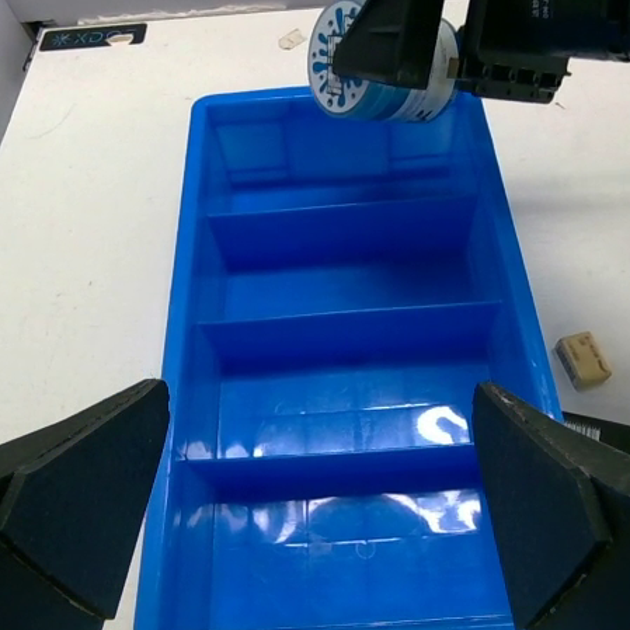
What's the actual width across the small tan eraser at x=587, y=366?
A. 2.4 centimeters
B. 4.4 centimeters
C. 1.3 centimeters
A. 2.4 centimeters
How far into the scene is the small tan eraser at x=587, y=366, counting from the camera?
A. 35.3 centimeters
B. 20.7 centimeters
A. 35.3 centimeters
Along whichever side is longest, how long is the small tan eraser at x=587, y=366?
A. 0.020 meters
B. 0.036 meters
B. 0.036 meters
